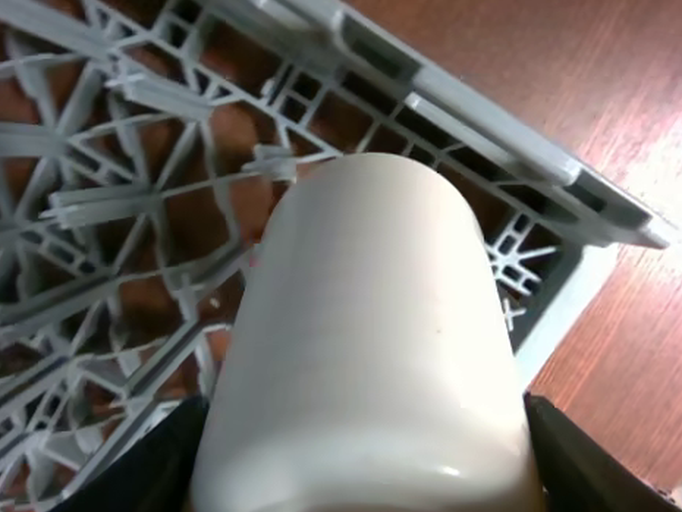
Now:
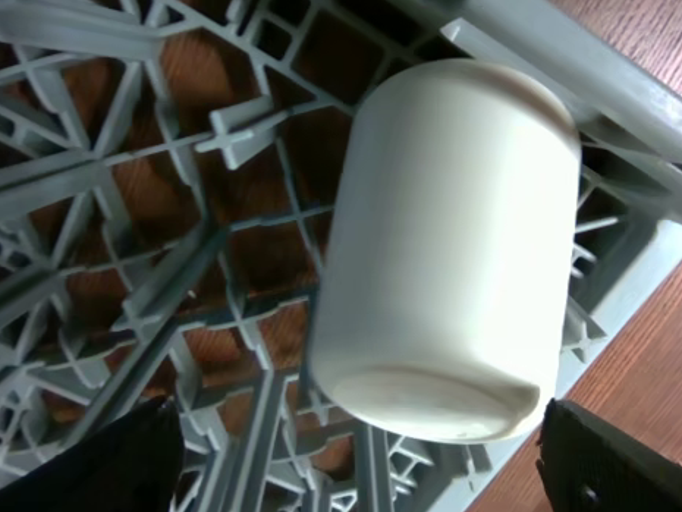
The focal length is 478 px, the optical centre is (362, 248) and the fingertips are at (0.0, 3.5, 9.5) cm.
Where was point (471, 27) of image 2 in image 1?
[420, 98]
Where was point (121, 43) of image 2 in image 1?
[186, 108]
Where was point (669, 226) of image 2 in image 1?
[590, 250]
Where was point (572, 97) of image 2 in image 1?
[498, 148]
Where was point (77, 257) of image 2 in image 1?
[131, 267]
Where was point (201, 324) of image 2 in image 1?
[221, 327]
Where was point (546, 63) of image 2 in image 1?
[470, 122]
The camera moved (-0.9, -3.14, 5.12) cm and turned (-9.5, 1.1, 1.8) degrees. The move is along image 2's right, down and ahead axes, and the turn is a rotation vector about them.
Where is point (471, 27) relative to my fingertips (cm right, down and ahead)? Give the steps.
Match in image 1: (420, 98)
Lens distortion: small
With the camera's turn undone = (420, 98) rotated by (9.5, -1.1, -1.8) degrees = (408, 4)
Disparity in x = 408 - 471 = -63 px
Pixels from centre = 408 - 362 = 46 px
Depth = (focal length × move right - pixels from centre × move ahead) / disparity = (478 × (-0.9) - 46 × 5.12) / (-63) = (-430.2 - 235.52) / (-63) = -665.72 / (-63) = 10.6 cm
Right of the camera = (x - centre x) × depth / focal length = (471 - 362) × 10.6 / 478 = 2.4 cm
Down from the camera = (y - centre y) × depth / focal length = (27 - 248) × 10.6 / 478 = -4.9 cm
From the fingertips = (right, down, depth) - fingertips = (2.4, -4.9, 10.6) - (0.0, 3.5, 9.5) = (2.4, -8.4, 1.1) cm
Would the fingertips close on that exact spot? no
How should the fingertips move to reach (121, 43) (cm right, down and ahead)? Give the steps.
Match in image 1: (186, 108)
Lens distortion: small
With the camera's turn undone = (186, 108) rotated by (9.5, -1.1, -1.8) degrees = (158, 22)
Disparity in x = 158 - 121 = 37 px
Pixels from centre = 158 - 362 = -204 px
Depth = (focal length × move right - pixels from centre × move ahead) / disparity = (478 × (-0.9) - (-204) × 5.12) / 37 = (-430.2 - (-1044.48)) / 37 = 614.28 / 37 = 16.6 cm
Right of the camera = (x - centre x) × depth / focal length = (121 - 362) × 16.6 / 478 = -8.4 cm
Down from the camera = (y - centre y) × depth / focal length = (43 - 248) × 16.6 / 478 = -7.1 cm
From the fingertips = (right, down, depth) - fingertips = (-8.4, -7.1, 16.6) - (0.0, 3.5, 9.5) = (-8.4, -10.6, 7.1) cm
Would the fingertips close on that exact spot? no
